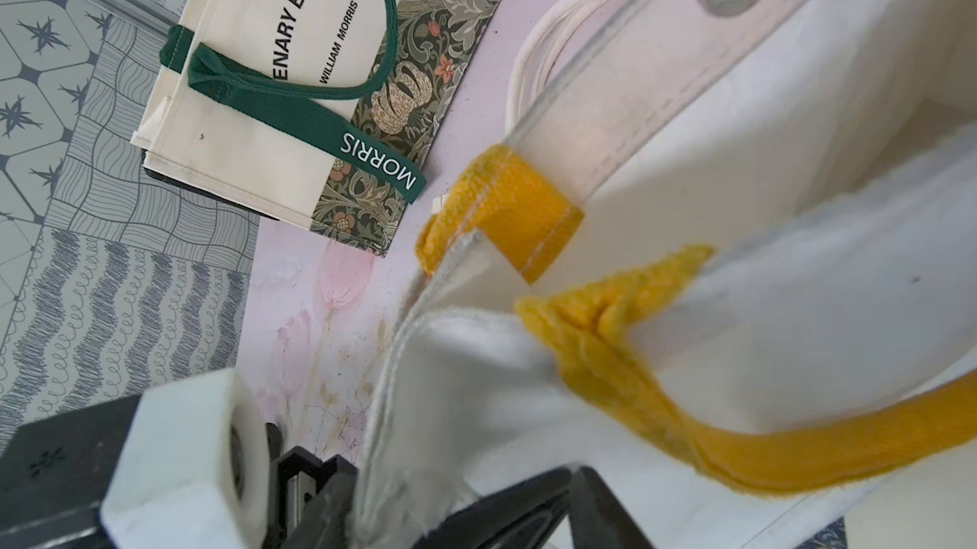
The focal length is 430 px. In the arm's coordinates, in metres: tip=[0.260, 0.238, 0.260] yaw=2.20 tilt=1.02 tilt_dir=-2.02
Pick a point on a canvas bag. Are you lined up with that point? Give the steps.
Canvas bag: pixel (295, 9)
Going straight down, the gripper lands at: (691, 460)
Error right in the picture ≈ -0.227 m
Error up in the picture ≈ 0.347 m
Picture right, in the arm's axes = (cos(yaw), sin(yaw)) = (cos(2.20), sin(2.20)) = (-0.589, 0.808)
Picture up, in the arm's axes = (-sin(yaw), cos(yaw)) = (-0.808, -0.589)
Move = error right × picture right + error up × picture up = -0.227 × (-0.589, 0.808) + 0.347 × (-0.808, -0.589) = (-0.147, -0.388) m
Target = tip + move = (0.260, 0.238) + (-0.147, -0.388) = (0.113, -0.150) m
Distance to move = √((-0.147)² + (-0.388)²) = 0.415 m
Lined up (within 0.02 m)? 0.415 ≥ 0.02, so no
